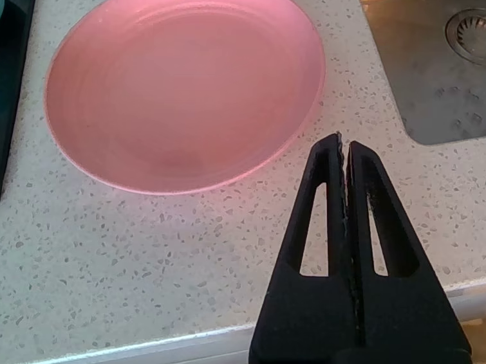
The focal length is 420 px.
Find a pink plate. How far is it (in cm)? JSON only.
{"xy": [185, 80], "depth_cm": 34.3}
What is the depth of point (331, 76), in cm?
34.4
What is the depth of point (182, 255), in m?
0.275
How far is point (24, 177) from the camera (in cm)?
30.3
